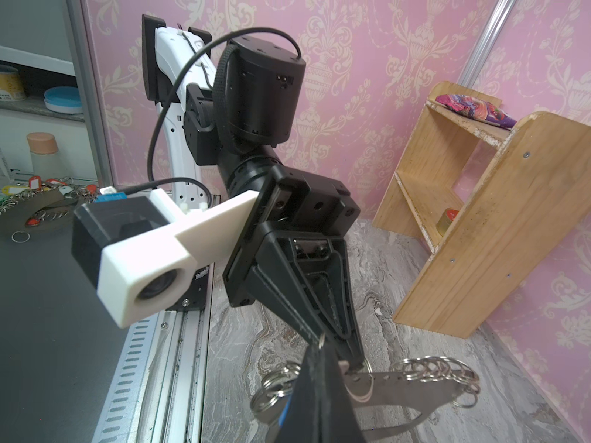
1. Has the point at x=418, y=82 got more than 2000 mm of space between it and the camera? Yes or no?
no
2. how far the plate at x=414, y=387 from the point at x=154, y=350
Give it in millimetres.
about 450 mm
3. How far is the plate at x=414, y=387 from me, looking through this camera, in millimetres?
about 141 mm
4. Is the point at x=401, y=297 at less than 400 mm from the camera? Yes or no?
no
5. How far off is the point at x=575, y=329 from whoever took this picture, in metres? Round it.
about 0.49 m
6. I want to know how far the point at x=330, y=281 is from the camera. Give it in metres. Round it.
about 0.17 m
